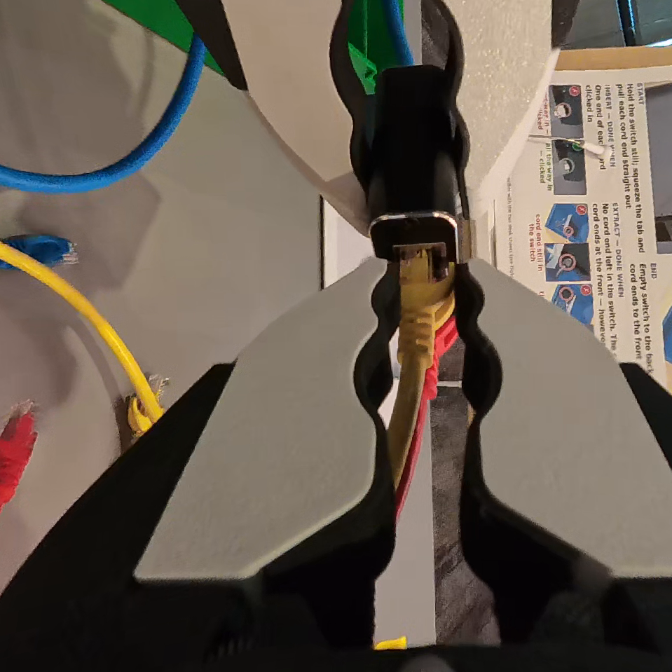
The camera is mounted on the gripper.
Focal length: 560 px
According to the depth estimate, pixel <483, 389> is 9.8 centimeters from the camera.
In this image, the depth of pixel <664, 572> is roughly 6.0 centimeters.
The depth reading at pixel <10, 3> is 26.9 centimeters.
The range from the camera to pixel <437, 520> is 231.6 centimeters.
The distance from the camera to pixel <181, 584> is 6.9 centimeters.
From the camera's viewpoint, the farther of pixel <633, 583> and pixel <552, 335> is pixel <552, 335>.
